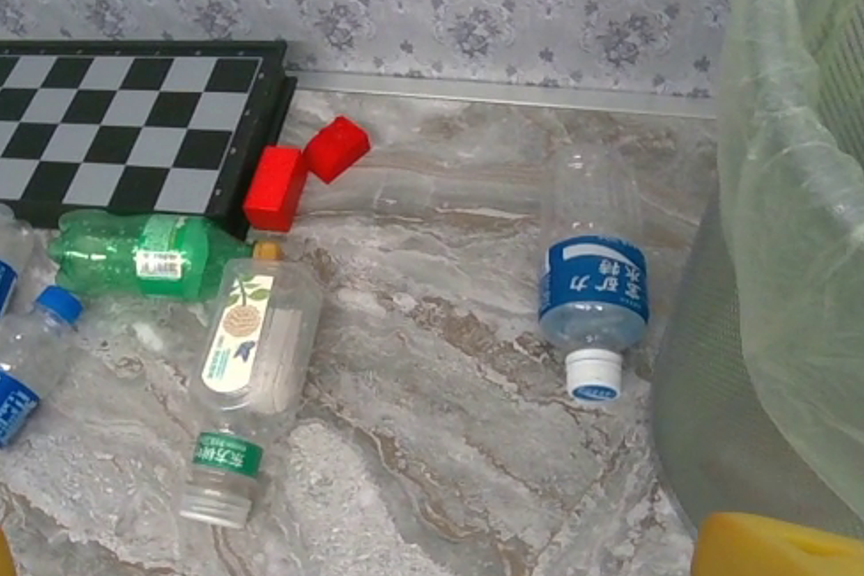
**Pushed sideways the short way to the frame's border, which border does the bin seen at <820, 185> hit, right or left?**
right

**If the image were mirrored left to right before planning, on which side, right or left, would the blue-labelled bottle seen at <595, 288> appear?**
left

